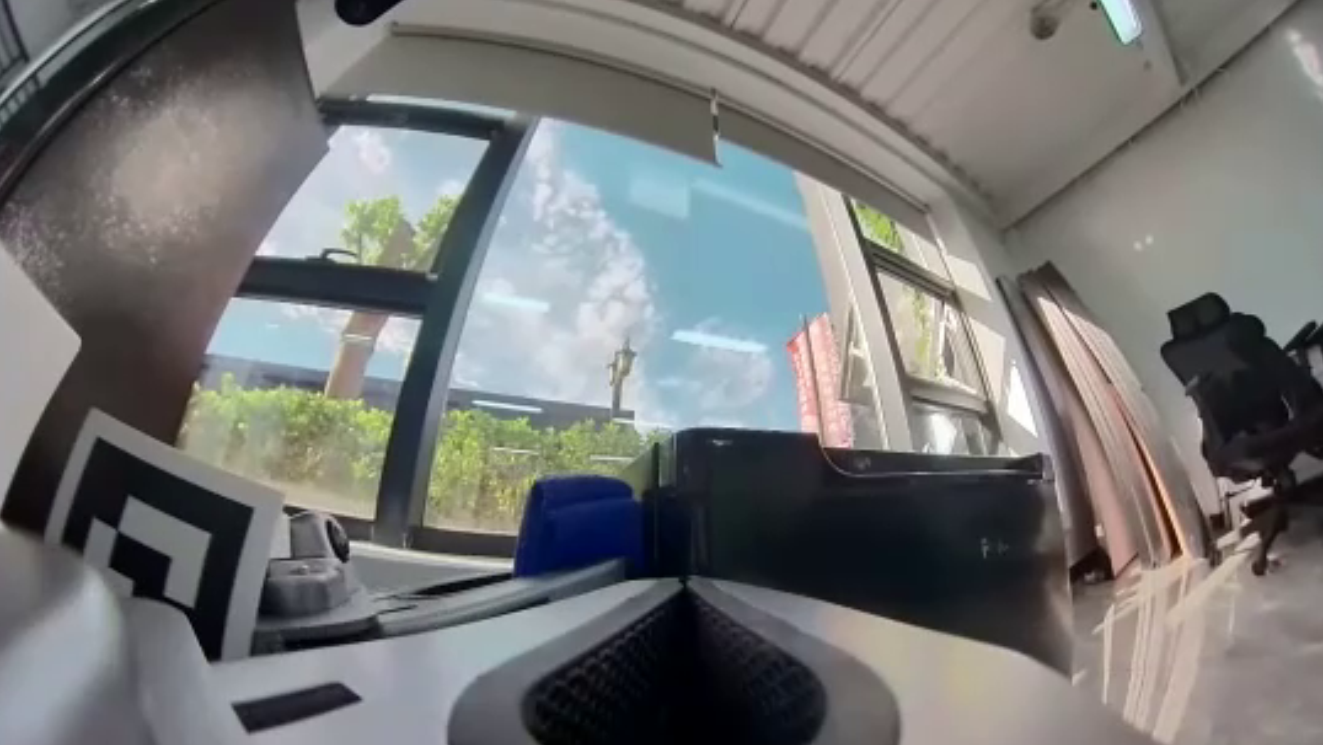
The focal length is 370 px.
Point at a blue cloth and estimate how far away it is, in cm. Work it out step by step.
Position in the image: (584, 520)
Edges: (523, 527), (643, 521)
Apparent span = √((643 − 523)² + (527 − 521)²) = 120 px
Actual span ≈ 5.0 cm
Distance from the camera = focal length × actual span / apparent span = 370 × 5.0 / 120 = 15.4 cm
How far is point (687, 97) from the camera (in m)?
1.593
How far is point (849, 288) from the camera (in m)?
1.759
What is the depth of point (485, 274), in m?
1.021
